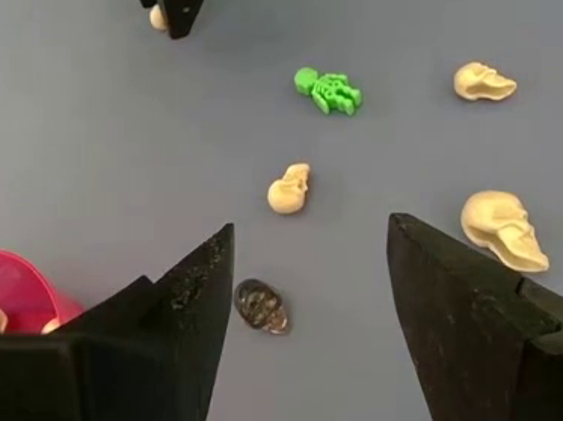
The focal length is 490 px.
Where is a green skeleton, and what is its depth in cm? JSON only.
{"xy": [335, 97], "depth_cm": 23.1}
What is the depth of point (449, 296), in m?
0.08
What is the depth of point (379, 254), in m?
0.20
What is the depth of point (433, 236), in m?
0.09
